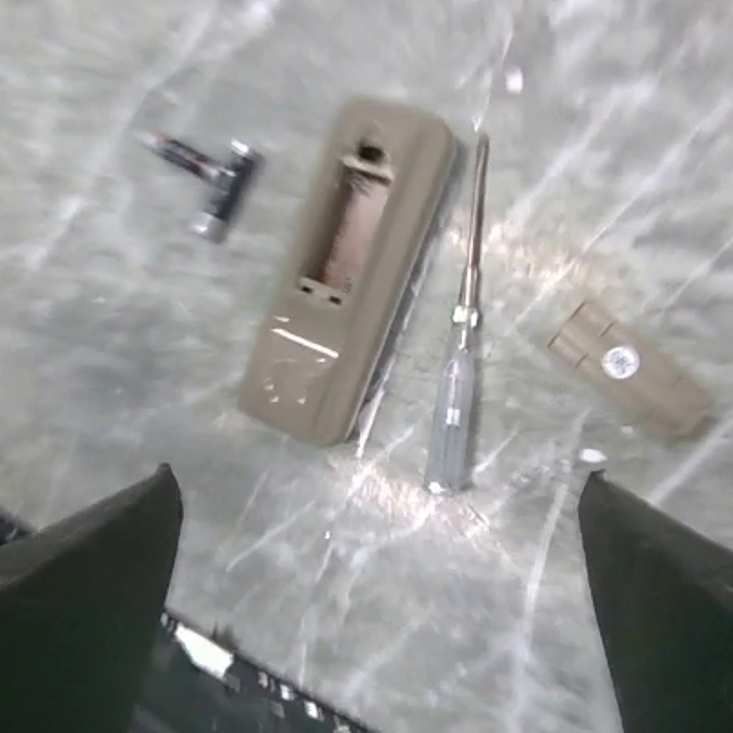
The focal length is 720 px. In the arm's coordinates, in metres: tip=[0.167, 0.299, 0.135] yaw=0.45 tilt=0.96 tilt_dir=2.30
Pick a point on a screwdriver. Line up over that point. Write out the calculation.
Screwdriver: at (448, 473)
Where the gripper would land: (518, 464)
Error right in the image ≈ -0.026 m
Error up in the image ≈ -0.004 m
Image right, in the arm's axes = (cos(yaw), sin(yaw)) = (cos(0.45), sin(0.45)) = (0.900, 0.435)
Image up, in the arm's axes = (-sin(yaw), cos(yaw)) = (-0.435, 0.900)
Move = error right * image right + error up * image up = -0.026 * (0.900, 0.435) + (-0.004) * (-0.435, 0.900) = (-0.022, -0.015) m
Goal = tip + move = (0.167, 0.299) + (-0.022, -0.015) = (0.145, 0.284) m
Length of the move = sqrt((-0.022)^2 + (-0.015)^2) = 0.027 m
Lined up before the move (within 0.02 m)? 0.027 >= 0.02, so no
